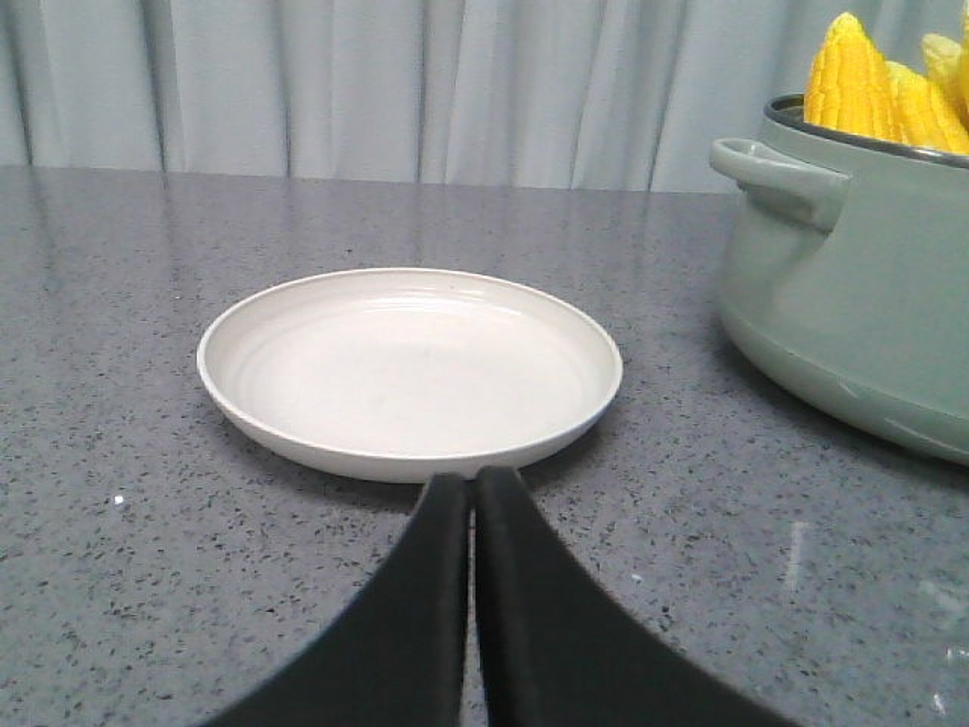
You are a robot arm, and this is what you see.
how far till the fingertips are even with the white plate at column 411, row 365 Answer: 0.25 m
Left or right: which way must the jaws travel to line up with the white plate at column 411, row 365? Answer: left
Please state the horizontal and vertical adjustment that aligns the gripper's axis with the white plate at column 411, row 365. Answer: left: 0.02 m and down: 0.08 m
